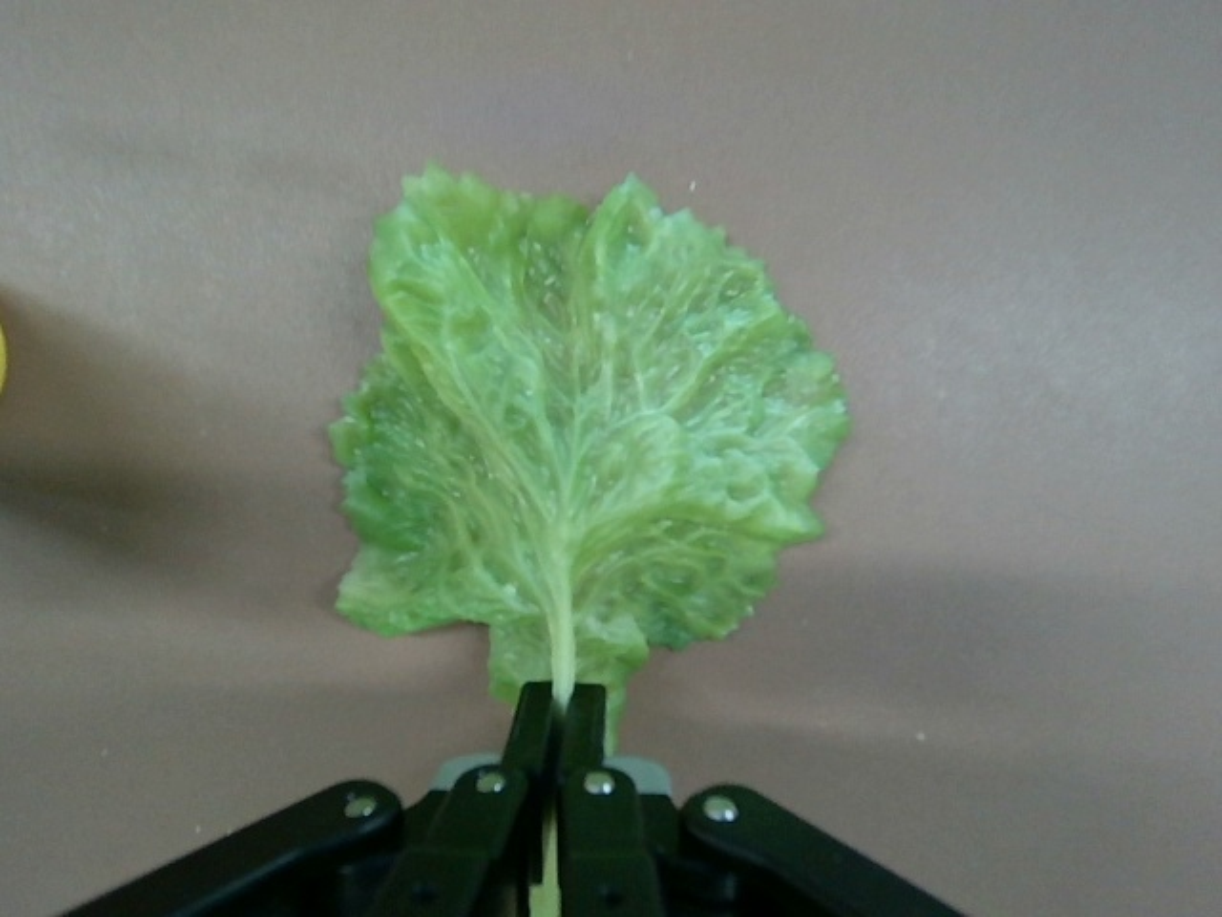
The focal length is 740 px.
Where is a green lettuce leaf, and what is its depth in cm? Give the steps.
Pixel: (587, 434)
Opposite edges: (357, 391), (810, 492)
Size in the image = √((810 - 357)² + (492 - 391)²) = 464 px
Physical size ≈ 10.3 cm
Distance = focal length × physical size / size in the image = 740 × 10.3 / 464 = 16.4 cm
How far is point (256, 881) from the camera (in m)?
0.095
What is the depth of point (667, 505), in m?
0.156
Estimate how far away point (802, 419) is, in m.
0.170
